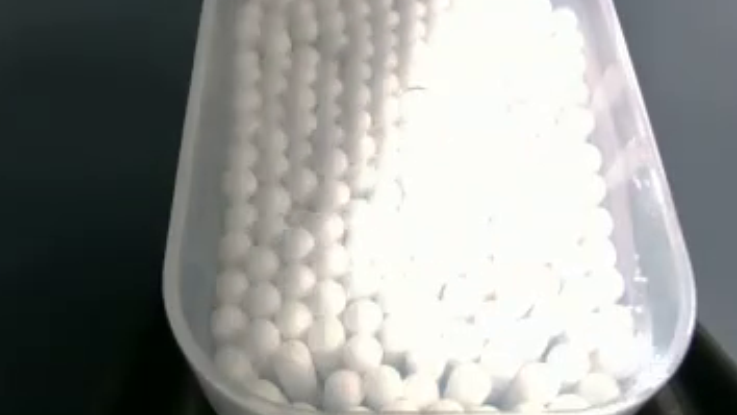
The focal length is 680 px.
Q: Depth reading at the point at (73, 320)?
[1] 0.058 m [2] 0.082 m [3] 0.117 m [4] 0.166 m
A: 4
Q: Depth reading at the point at (61, 226)?
[1] 0.101 m [2] 0.180 m
A: 2
Q: Depth reading at the point at (84, 355)?
[1] 0.162 m [2] 0.293 m
A: 1
Q: Depth reading at the point at (55, 265)?
[1] 0.174 m [2] 0.266 m
A: 1
Q: Depth reading at the point at (90, 46)?
[1] 0.113 m [2] 0.061 m [3] 0.210 m
A: 3
